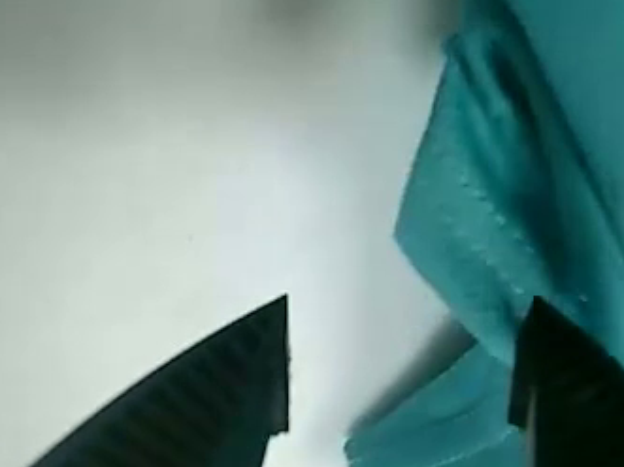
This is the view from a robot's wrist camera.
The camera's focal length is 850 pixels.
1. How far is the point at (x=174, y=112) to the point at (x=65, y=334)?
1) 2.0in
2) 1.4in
1
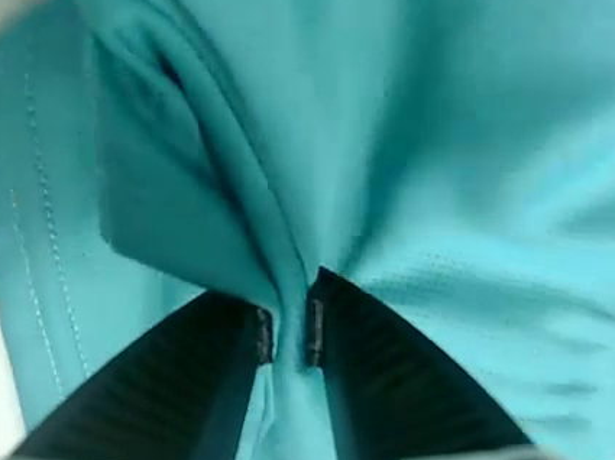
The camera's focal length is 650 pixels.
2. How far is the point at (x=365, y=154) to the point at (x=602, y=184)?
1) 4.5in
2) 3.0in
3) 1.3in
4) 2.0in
4
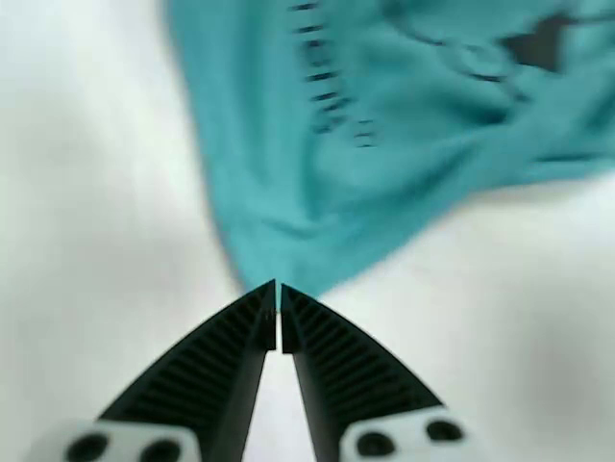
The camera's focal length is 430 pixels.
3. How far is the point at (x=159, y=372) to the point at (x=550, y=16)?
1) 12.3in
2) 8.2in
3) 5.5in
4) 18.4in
2
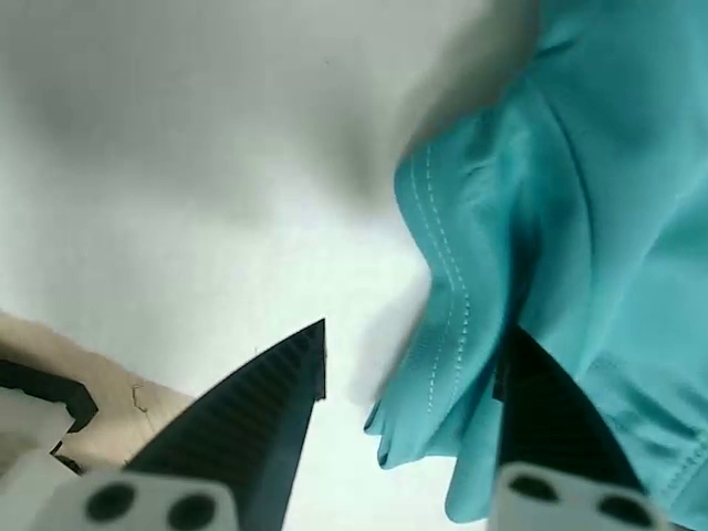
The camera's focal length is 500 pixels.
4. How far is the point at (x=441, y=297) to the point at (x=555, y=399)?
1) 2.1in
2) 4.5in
1
